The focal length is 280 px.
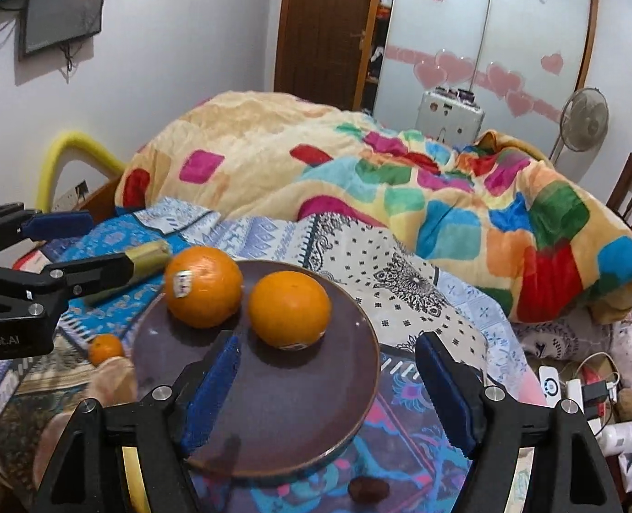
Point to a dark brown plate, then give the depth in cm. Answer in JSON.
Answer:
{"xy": [316, 401], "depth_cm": 18.5}

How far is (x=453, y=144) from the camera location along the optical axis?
4.526ft

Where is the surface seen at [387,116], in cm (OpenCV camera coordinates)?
(49.2, -98.1, 176.5)

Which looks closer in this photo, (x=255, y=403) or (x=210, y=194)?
(x=255, y=403)

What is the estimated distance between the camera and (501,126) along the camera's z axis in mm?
1484

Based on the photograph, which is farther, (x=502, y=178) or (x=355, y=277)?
(x=502, y=178)

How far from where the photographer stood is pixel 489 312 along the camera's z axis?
0.393 meters

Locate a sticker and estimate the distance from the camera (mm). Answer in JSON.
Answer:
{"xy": [183, 284], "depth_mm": 194}

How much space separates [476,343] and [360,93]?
190.3cm

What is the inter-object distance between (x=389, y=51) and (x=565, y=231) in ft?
5.636

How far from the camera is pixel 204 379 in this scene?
3.05 inches

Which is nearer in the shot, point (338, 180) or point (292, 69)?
point (338, 180)

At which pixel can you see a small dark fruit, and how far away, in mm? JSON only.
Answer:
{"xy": [369, 488], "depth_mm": 132}

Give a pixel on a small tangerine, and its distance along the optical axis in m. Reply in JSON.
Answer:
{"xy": [105, 348], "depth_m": 0.174}

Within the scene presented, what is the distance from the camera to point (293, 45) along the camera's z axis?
2092mm

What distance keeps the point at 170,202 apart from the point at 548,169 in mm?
846

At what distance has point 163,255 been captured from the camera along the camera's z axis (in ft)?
0.888

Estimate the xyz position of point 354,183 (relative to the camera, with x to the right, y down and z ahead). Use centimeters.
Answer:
(6.9, -13.3, 50.5)

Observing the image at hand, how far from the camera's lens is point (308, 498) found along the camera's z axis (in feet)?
0.439

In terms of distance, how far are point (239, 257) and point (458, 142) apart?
57.84 inches

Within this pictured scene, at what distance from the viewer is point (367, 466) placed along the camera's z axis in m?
0.153
